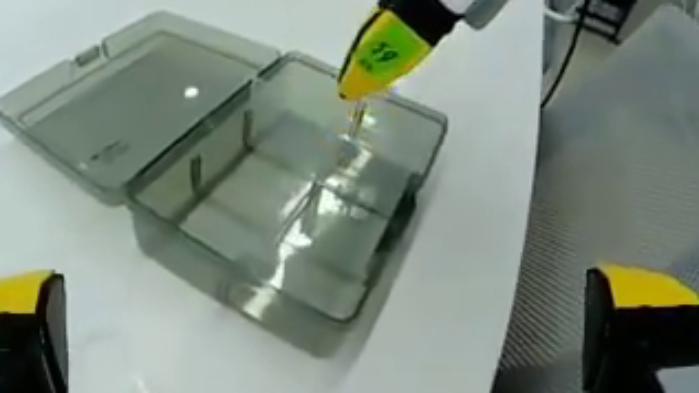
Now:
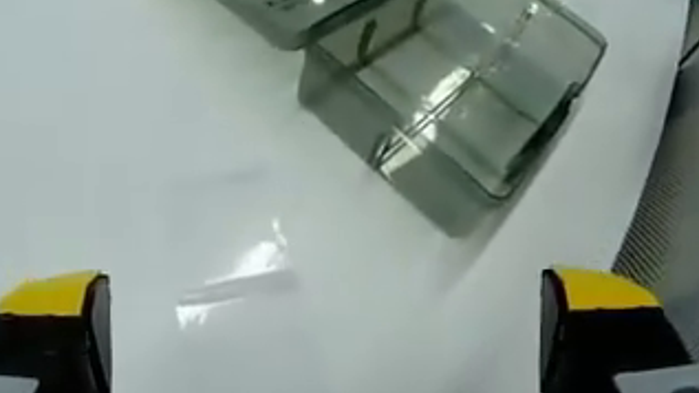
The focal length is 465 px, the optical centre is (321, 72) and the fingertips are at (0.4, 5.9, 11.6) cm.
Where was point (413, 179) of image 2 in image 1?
[266, 311]
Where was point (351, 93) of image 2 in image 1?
[181, 243]
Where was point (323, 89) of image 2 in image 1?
[156, 239]
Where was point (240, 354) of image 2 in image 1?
out of view
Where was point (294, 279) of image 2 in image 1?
out of view
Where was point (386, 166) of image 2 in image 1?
[238, 301]
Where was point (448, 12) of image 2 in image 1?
[280, 123]
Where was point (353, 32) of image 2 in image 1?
[180, 171]
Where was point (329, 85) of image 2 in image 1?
[160, 236]
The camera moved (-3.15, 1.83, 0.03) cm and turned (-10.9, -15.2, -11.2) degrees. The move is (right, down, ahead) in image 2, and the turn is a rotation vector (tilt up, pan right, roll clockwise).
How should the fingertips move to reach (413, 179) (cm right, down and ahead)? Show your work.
Match in image 1: (266, 311)
Lens distortion: too large to triangulate
Depth by eye ≈ 19.9 cm
Right of the camera ≈ 4.1 cm
Down from the camera ≈ 4.8 cm
Offset = (right, down, depth) − fingertips = (4.1, 4.8, 19.9) − (0.4, 5.9, 11.6) = (3.7, -1.1, 8.3) cm
Is that point where the fingertips would close? no
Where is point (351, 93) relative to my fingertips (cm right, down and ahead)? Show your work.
Match in image 1: (181, 243)
Lens distortion: too large to triangulate
Depth by eye ≈ 19.9 cm
Right of the camera = (x − centre x) × depth / focal length = (351 − 321) × 19.9 / 465 = 1.3 cm
Down from the camera = (y − centre y) × depth / focal length = (93 − 72) × 19.9 / 465 = 0.9 cm
Offset = (right, down, depth) − fingertips = (1.3, 0.9, 19.9) − (0.4, 5.9, 11.6) = (0.9, -5.0, 8.3) cm
Is that point where the fingertips would close? no
